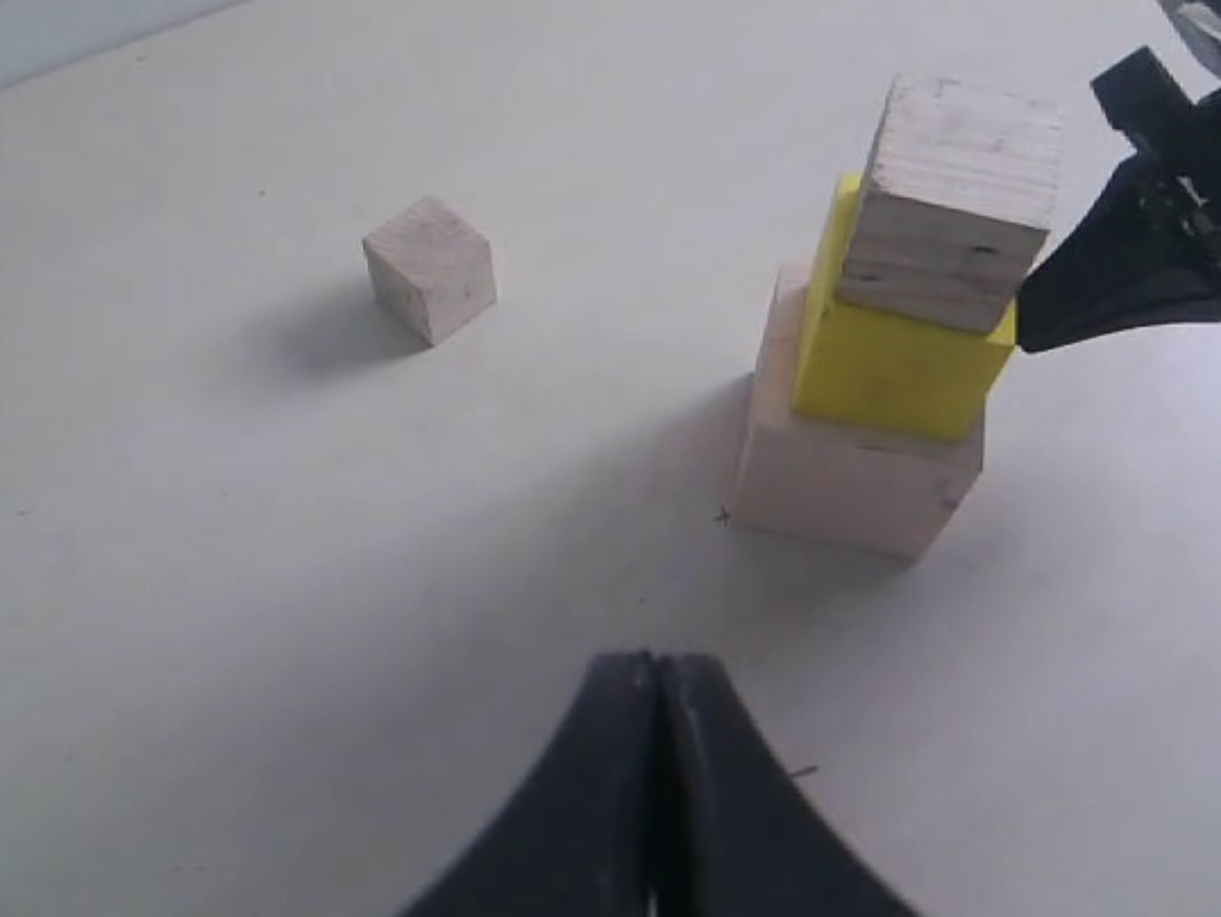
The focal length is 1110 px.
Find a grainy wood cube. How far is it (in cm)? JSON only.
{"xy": [427, 262], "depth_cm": 46.8}
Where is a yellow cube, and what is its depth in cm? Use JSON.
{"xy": [877, 366], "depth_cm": 36.5}
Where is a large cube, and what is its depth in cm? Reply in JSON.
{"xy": [818, 480], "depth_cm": 41.7}
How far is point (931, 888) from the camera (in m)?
0.398
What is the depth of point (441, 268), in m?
0.468
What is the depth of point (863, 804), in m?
0.410
